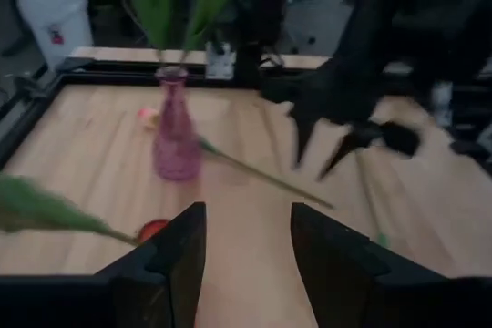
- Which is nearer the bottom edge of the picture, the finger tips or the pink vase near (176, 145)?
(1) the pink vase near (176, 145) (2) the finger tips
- (2) the finger tips
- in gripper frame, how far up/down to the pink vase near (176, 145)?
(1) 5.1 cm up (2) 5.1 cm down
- (2) 5.1 cm down
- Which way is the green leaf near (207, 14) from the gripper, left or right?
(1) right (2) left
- (2) left
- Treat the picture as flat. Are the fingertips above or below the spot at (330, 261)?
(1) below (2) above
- (2) above
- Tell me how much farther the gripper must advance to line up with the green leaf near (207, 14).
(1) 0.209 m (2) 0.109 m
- (1) 0.209 m
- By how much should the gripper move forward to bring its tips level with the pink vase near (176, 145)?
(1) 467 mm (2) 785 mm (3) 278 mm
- (3) 278 mm
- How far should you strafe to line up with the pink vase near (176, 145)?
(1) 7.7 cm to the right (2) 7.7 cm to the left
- (2) 7.7 cm to the left
